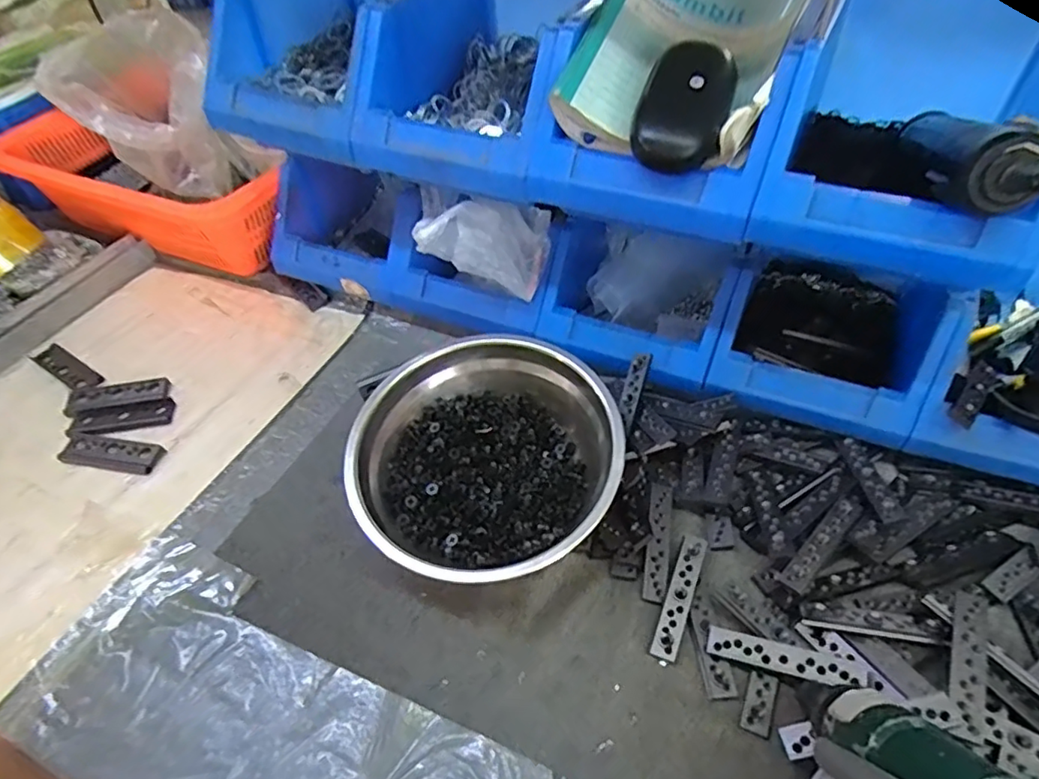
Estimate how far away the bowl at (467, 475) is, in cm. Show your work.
Edge pixels: (342, 463), (625, 463)
Actual size: about 21.0 cm
Size in pixels = 625 - 342 = 283 px
Focal length: about 580 px
Depth = focal length * actual size / size in pixels = 580 * 21.0 / 283 = 43.0 cm
